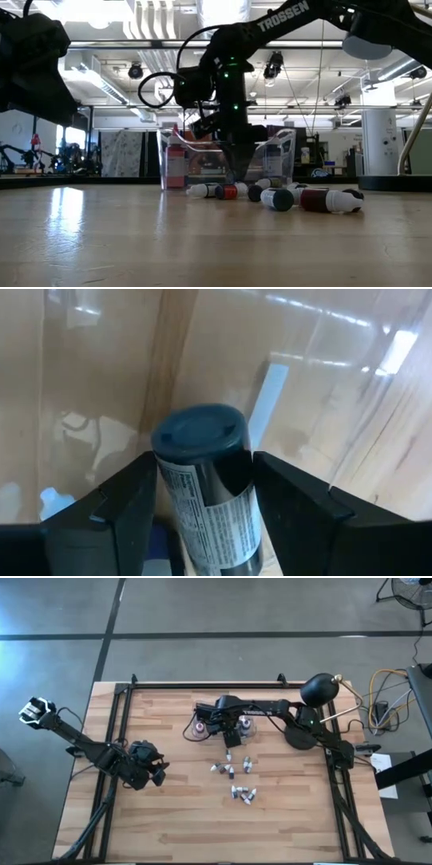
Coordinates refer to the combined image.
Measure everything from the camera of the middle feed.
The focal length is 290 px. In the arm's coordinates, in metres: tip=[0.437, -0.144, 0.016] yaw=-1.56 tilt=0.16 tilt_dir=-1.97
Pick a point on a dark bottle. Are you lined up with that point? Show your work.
Dark bottle: pixel (198, 433)
Where the gripper would land: (211, 468)
Gap right in the picture: about -0.006 m
Gap up in the picture: about 0.018 m
Picture right, in the arm's axes = (cos(yaw), sin(yaw)) = (cos(-1.56), sin(-1.56)) = (0.011, -1.000)
Picture up, in the arm's axes = (-sin(yaw), cos(yaw)) = (1.000, 0.011)
Move = gap right * picture right + gap up * picture up = -0.006 * (0.011, -1.000) + 0.018 * (1.000, 0.011) = (0.018, 0.006) m
New position = tip + move = (0.437, -0.144) + (0.018, 0.006) = (0.455, -0.138) m
Distance to move = sqrt(0.018^2 + 0.006^2) = 0.019 m
Lined up (within 0.02 m)? 0.019 < 0.02, so yes
